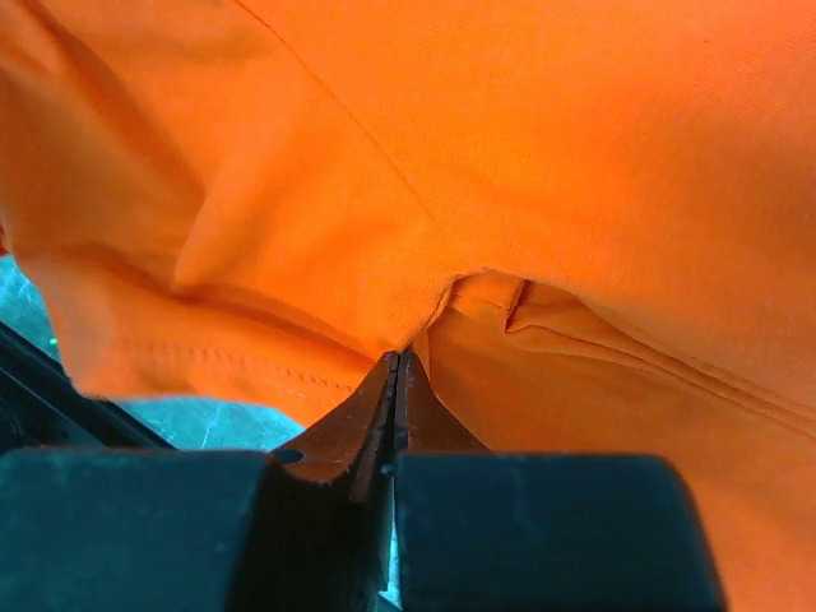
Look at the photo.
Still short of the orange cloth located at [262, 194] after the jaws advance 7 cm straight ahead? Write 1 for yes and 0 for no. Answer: 0
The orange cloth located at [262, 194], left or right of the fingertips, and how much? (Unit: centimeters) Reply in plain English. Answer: I need to move sideways to line up with the orange cloth located at [262, 194], and the move is 3.9 cm left.
